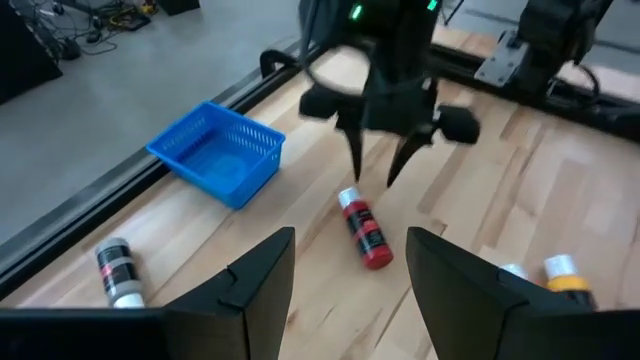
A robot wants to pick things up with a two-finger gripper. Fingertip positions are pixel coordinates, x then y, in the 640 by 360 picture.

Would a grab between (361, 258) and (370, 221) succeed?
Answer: No

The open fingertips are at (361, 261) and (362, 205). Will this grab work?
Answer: No

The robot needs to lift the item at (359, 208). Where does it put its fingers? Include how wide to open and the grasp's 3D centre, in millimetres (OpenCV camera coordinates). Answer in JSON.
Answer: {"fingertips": [[341, 237], [380, 222]], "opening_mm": 51, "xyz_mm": [46, 56, 386]}

